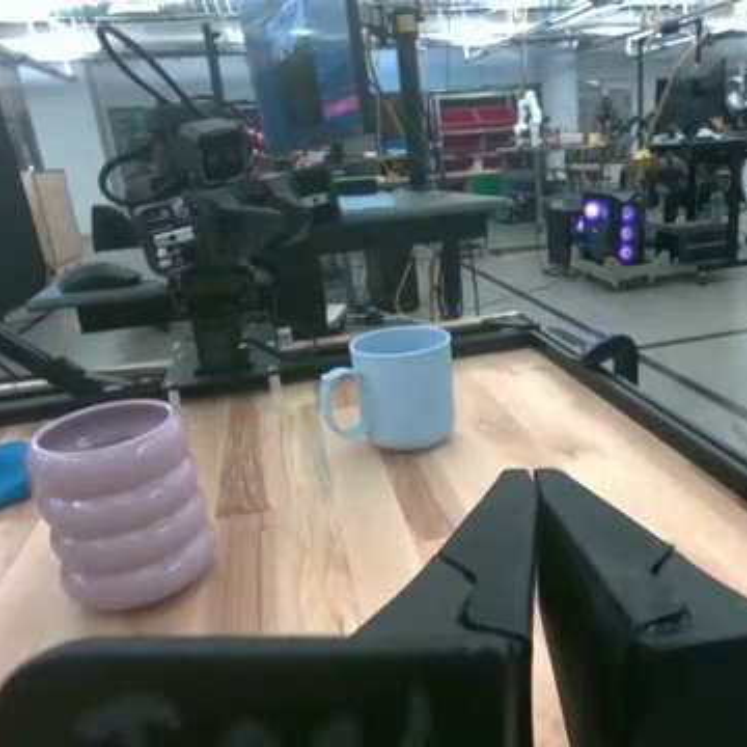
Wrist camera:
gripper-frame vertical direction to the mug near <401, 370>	Down
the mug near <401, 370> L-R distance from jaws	Left 0.06 m
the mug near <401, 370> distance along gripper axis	0.41 m
